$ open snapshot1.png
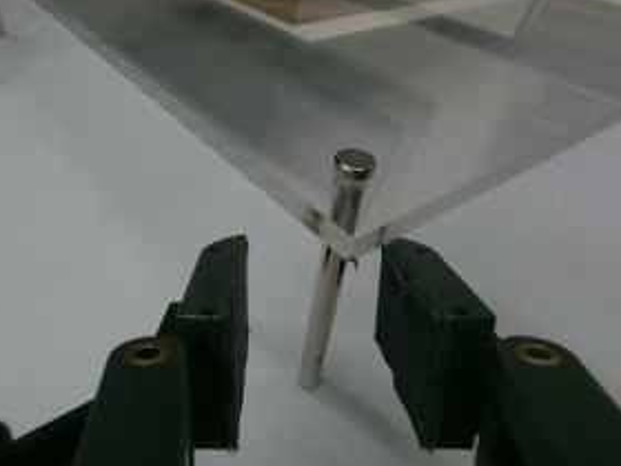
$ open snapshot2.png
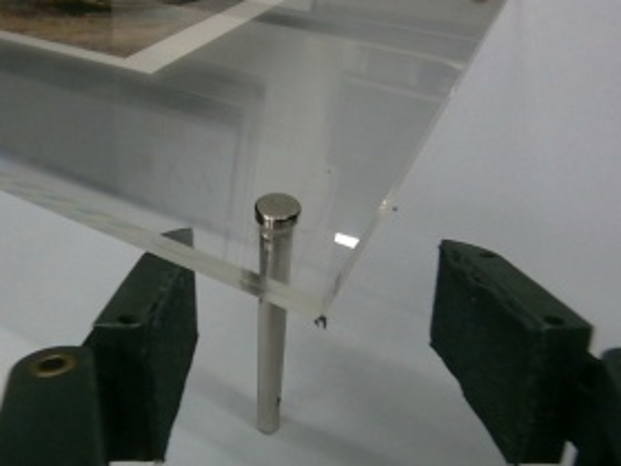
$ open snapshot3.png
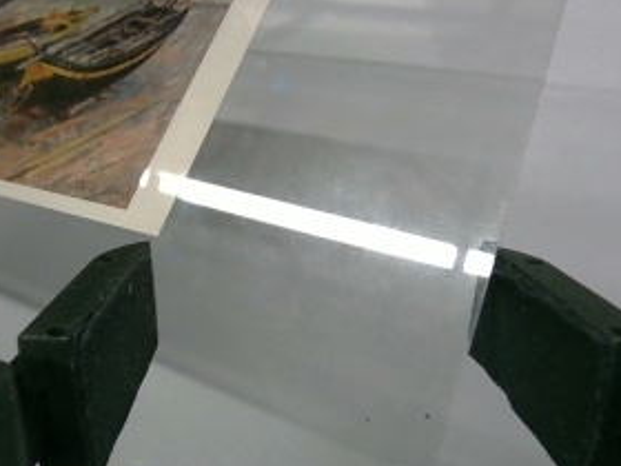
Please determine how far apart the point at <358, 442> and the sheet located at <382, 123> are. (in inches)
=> about 5.8 inches
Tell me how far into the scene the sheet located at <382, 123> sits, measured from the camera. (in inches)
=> about 9.3 inches
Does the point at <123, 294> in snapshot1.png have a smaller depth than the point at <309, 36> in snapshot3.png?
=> yes
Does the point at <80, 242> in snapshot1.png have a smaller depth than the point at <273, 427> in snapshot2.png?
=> no
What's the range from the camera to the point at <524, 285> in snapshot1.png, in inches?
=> about 5.9 inches
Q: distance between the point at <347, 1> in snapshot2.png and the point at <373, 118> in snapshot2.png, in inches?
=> about 3.7 inches
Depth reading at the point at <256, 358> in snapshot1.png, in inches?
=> about 5.4 inches
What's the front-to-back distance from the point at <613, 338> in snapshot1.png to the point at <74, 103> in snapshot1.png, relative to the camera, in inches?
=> about 3.8 inches
